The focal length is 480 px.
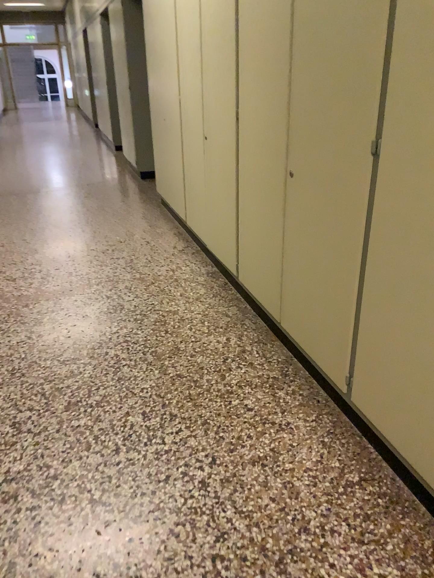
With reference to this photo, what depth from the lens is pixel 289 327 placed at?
8.05ft

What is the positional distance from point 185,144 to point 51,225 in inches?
64.1

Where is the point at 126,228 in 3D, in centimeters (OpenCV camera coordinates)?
(-84, -52, 452)

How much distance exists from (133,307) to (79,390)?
0.88 metres

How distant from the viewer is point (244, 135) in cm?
263

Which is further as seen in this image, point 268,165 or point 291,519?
point 268,165

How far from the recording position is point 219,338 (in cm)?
272

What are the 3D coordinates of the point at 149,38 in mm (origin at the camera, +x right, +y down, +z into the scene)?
(-662, -2422, 4746)

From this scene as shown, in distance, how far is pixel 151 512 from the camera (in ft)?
5.47

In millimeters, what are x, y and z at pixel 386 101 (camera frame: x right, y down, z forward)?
(523, -556, 1470)

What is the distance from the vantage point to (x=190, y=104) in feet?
11.6

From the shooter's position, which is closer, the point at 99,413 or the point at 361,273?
the point at 361,273

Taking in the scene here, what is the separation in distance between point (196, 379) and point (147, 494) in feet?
2.35

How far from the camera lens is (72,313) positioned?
3.05 m

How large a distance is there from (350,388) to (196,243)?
2382 millimetres

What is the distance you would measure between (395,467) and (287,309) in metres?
0.93

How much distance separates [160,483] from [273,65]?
1864 millimetres

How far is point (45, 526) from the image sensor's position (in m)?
1.63

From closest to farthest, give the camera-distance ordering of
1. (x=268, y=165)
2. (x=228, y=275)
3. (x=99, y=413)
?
(x=99, y=413) < (x=268, y=165) < (x=228, y=275)

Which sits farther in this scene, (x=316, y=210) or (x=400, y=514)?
(x=316, y=210)

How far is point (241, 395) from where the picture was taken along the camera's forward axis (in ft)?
7.37

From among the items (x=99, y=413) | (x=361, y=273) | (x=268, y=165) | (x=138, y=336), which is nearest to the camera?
(x=361, y=273)

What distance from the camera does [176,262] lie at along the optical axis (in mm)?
3789
